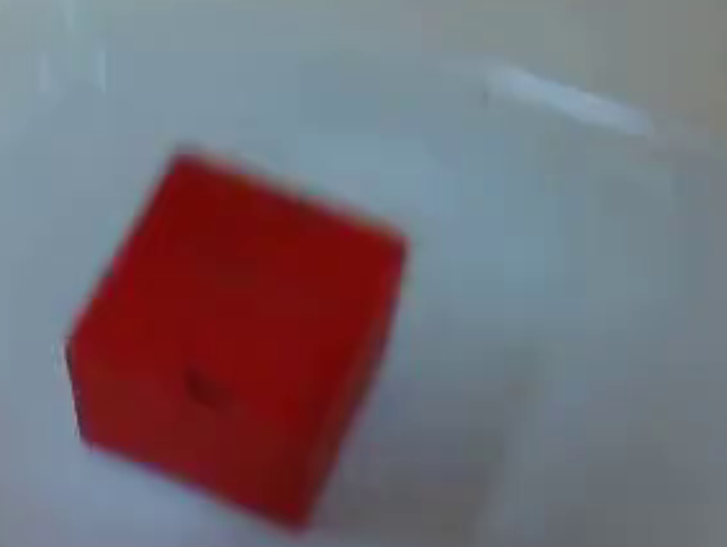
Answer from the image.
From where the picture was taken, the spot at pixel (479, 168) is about 379 mm away.
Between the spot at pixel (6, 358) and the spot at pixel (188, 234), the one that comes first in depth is the spot at pixel (188, 234).
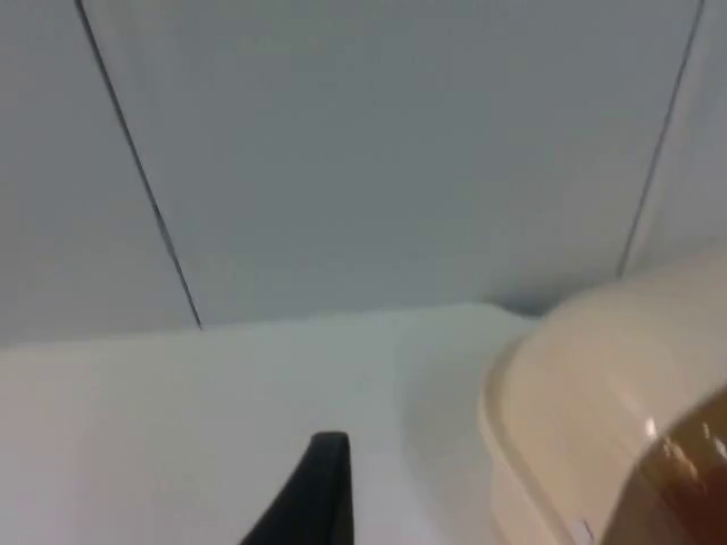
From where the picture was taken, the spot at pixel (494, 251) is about 618 mm away.
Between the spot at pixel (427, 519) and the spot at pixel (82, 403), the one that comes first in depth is the spot at pixel (427, 519).
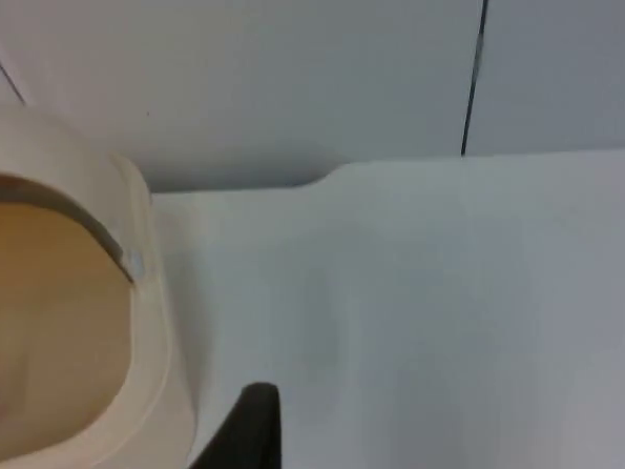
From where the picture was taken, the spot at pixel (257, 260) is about 608 mm away.
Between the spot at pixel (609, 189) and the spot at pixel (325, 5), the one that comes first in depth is the spot at pixel (325, 5).
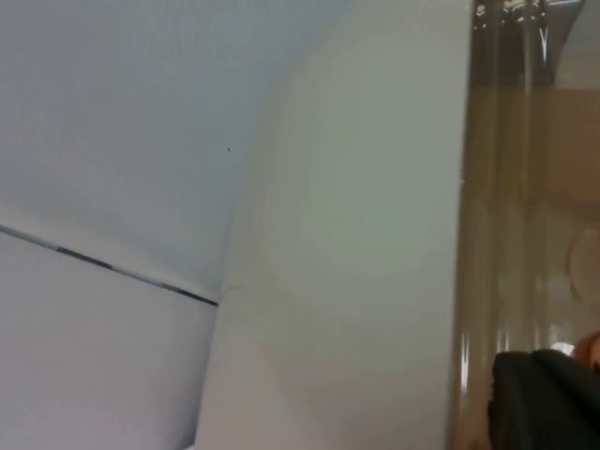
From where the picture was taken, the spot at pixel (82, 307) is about 355 mm away.
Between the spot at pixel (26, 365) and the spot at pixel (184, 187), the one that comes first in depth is the spot at pixel (26, 365).
